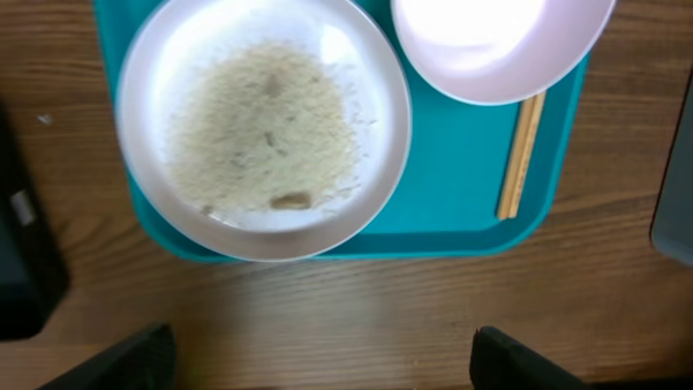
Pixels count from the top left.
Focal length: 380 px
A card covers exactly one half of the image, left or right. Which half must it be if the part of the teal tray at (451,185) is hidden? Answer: right
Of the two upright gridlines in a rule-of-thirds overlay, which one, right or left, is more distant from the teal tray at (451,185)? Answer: left
